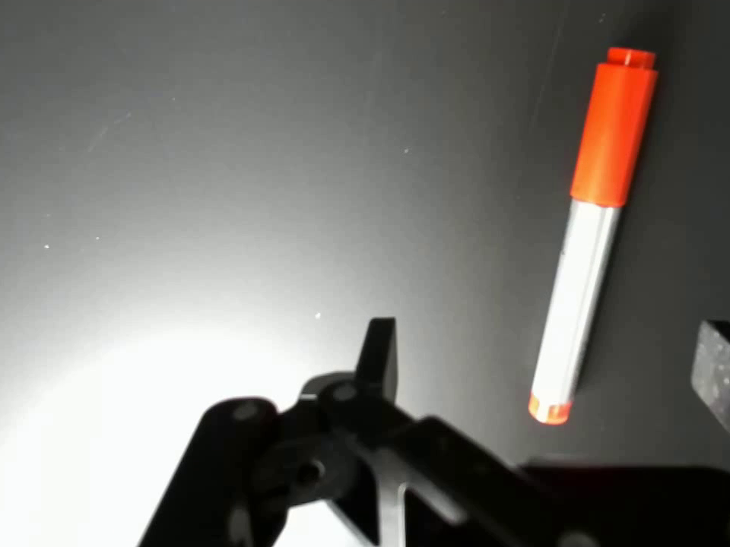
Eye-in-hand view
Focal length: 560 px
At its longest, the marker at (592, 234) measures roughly 14 centimetres.
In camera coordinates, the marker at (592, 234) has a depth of 19 centimetres.
